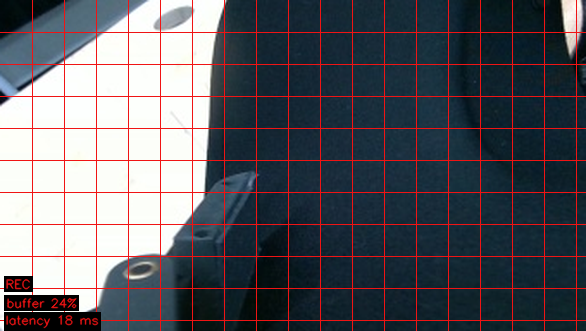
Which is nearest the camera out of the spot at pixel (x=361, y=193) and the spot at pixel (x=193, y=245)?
the spot at pixel (x=193, y=245)
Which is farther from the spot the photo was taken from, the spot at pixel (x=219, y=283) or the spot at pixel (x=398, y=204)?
the spot at pixel (x=398, y=204)
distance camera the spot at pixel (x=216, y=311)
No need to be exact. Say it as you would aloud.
six centimetres
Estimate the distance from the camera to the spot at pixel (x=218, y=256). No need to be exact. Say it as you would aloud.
six centimetres
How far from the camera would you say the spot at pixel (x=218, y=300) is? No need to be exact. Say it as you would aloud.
six centimetres
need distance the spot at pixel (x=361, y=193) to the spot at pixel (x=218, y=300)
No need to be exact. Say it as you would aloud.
five centimetres
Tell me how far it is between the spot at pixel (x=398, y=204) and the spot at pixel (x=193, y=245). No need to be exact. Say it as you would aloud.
five centimetres
